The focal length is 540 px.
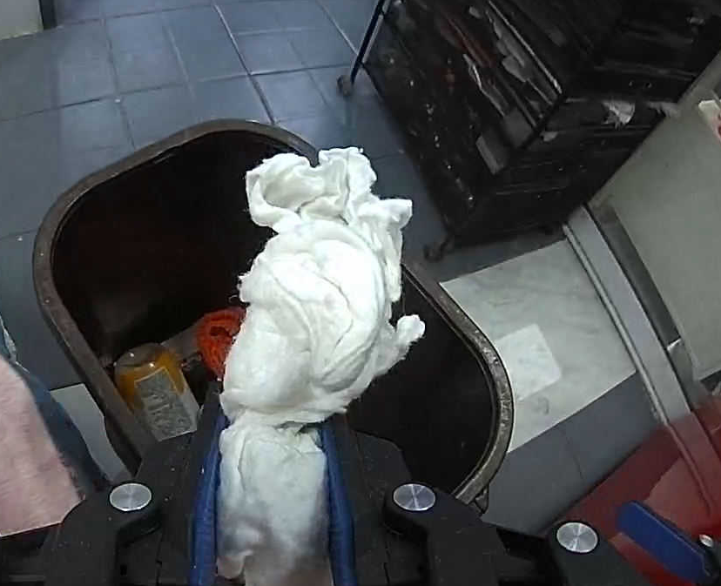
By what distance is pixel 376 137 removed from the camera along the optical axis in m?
1.13

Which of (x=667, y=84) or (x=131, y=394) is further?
(x=667, y=84)

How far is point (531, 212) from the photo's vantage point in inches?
39.87

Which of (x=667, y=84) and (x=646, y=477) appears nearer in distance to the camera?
(x=667, y=84)

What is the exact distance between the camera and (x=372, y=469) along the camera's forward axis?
0.300 ft

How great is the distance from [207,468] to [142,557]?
0.02 meters

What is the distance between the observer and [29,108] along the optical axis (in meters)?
0.91

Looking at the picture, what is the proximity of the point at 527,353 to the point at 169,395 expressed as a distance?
2.429ft

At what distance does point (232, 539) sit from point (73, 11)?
55.75 inches

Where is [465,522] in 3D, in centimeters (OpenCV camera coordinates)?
(1.7, 3.5, 7.7)

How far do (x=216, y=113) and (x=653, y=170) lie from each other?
36.98 inches

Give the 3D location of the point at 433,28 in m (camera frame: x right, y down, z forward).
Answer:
(0.148, -0.480, 0.894)

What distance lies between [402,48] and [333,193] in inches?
39.08

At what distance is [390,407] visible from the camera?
1.447 ft

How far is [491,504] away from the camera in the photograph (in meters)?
0.85

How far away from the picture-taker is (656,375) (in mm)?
1040

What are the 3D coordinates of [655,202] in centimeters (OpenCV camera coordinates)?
(64.9, -18.3, 102.8)

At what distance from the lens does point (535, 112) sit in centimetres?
73.4

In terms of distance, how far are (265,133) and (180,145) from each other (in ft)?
0.20

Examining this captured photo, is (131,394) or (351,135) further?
(351,135)

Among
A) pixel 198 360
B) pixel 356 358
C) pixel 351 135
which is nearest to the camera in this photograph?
pixel 356 358

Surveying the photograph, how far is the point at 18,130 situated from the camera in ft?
2.88

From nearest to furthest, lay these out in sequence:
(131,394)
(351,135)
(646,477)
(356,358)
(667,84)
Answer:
(356,358), (131,394), (667,84), (646,477), (351,135)
